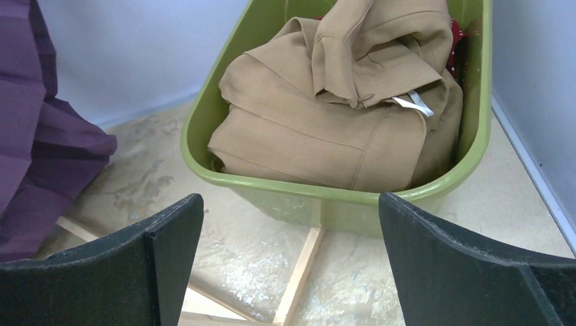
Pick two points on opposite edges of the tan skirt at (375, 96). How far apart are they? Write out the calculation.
Real size: about 23.8 cm
Edges: (222, 96), (462, 96)
Apparent size = 462 - 222 = 240 px
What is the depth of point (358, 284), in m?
0.338
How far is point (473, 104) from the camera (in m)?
0.239
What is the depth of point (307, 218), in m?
0.329
